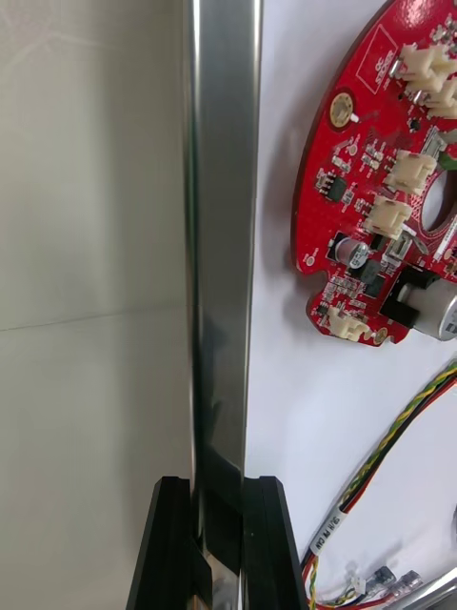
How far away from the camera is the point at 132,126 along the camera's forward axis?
0.099 metres

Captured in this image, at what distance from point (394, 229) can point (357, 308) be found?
0.033 meters

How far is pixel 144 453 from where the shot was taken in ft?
0.471

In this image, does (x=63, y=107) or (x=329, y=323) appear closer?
(x=63, y=107)

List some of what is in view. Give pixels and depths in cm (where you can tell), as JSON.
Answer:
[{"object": "metal tray", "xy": [220, 237]}, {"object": "round red circuit board", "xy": [375, 190], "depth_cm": 12.3}]

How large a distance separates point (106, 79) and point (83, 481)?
0.440 feet

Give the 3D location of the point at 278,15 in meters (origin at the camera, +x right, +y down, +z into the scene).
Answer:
(0.016, -0.079, 0.102)

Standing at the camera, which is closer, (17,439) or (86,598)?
(17,439)

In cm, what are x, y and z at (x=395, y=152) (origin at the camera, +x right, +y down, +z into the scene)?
(5.7, -4.9, 12.0)

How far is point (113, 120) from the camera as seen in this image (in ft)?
0.319

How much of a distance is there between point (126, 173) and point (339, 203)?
6.6cm

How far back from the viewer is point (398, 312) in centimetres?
14.6

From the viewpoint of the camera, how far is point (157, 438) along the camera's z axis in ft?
0.468

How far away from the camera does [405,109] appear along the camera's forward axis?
0.115m

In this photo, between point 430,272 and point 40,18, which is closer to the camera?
point 40,18

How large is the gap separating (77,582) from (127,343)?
0.389 ft

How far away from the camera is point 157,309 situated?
4.80 inches

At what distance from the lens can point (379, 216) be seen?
0.125 m
